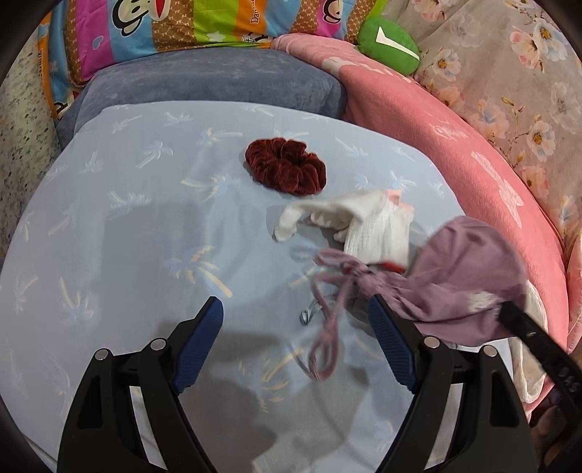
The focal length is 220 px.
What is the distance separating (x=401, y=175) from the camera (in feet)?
0.975

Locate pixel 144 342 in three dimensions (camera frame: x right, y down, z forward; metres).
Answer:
(-0.103, 0.071, 0.114)

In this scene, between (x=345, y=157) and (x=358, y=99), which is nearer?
(x=345, y=157)

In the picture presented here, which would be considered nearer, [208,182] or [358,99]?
[208,182]

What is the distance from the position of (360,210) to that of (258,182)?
4.33 inches

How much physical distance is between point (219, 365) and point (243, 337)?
26 millimetres

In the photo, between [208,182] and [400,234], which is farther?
[208,182]

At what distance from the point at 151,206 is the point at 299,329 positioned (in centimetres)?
16.2

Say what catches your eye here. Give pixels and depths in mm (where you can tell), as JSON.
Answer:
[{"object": "white sock", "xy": [367, 226]}, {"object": "blue-grey cushion", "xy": [218, 83], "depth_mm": 369}, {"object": "green plush", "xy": [389, 46]}, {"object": "bag", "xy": [469, 276], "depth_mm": 138}, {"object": "dark red scrunchie", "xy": [286, 165], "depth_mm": 200}]

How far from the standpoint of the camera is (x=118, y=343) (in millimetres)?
106

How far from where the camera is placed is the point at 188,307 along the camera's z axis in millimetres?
137

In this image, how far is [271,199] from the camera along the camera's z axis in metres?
0.207

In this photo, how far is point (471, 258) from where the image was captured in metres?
0.145

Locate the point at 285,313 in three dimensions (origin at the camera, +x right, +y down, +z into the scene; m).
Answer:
(-0.007, 0.054, 0.153)

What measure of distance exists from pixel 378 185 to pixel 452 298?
179mm

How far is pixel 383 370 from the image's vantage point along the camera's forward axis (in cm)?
14.5

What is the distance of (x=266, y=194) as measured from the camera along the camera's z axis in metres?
0.208

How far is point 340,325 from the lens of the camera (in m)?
0.158
